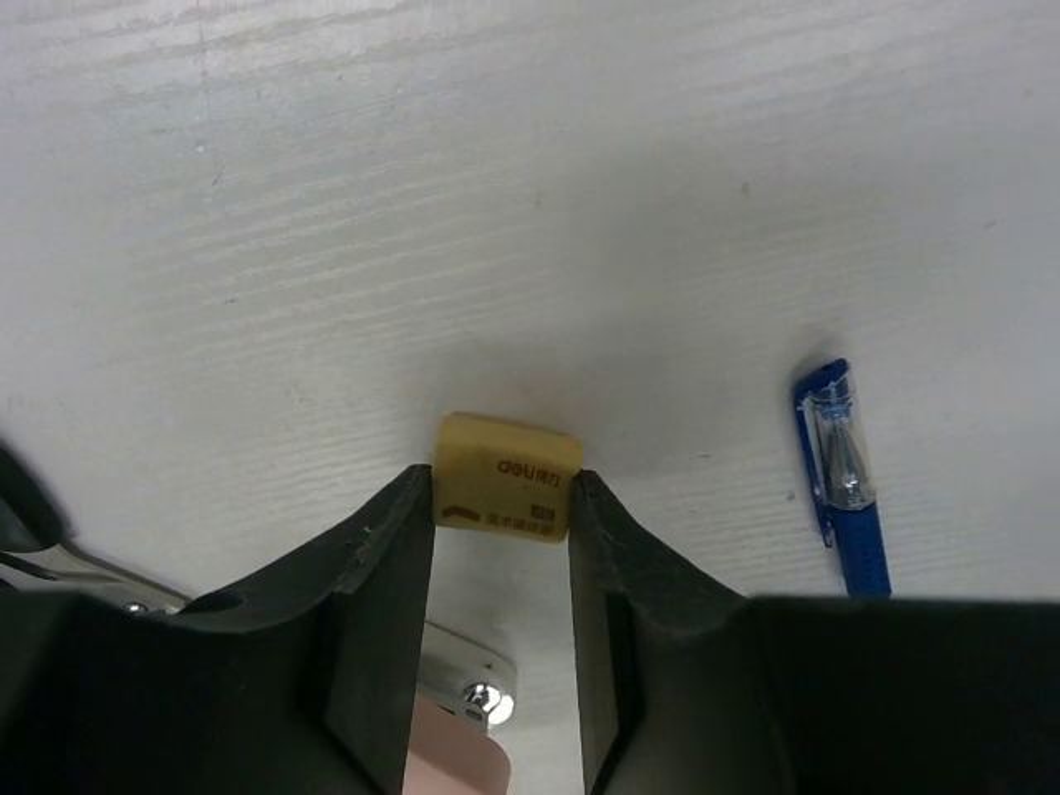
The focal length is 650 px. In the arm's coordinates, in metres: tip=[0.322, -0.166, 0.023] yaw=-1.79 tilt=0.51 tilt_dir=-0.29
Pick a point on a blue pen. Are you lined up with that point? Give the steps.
Blue pen: pixel (825, 409)
Going straight down, the gripper lands at: (499, 481)
Gap right in the picture ~ 0.071 m
Gap up in the picture ~ 0.019 m
Picture right, in the arm's axes = (cos(yaw), sin(yaw)) = (cos(-1.79), sin(-1.79)) = (-0.217, -0.976)
Picture up, in the arm's axes = (-sin(yaw), cos(yaw)) = (0.976, -0.217)
Move = gap right * picture right + gap up * picture up = 0.071 * (-0.217, -0.976) + 0.019 * (0.976, -0.217) = (0.003, -0.073) m
New position = tip + move = (0.322, -0.166) + (0.003, -0.073) = (0.325, -0.239) m
Length of the move = sqrt(0.003**2 + (-0.073)**2) = 0.073 m
Lined up (within 0.02 m)? 0.073 >= 0.02, so no
